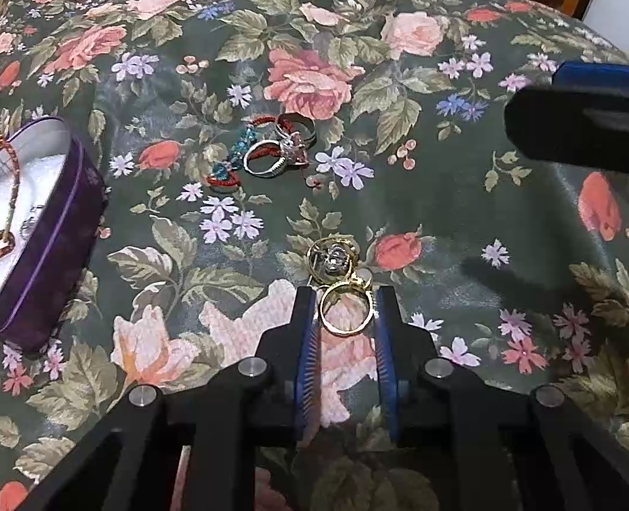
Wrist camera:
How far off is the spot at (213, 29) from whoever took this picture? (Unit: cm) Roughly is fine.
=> 19 centimeters
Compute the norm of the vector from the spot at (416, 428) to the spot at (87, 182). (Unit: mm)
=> 154 millimeters
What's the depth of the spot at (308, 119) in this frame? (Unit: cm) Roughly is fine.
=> 18 centimeters
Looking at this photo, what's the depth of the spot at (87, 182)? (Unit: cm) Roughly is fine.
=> 14 centimeters
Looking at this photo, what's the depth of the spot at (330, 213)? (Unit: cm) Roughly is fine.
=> 15 centimeters
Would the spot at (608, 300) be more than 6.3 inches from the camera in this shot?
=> no
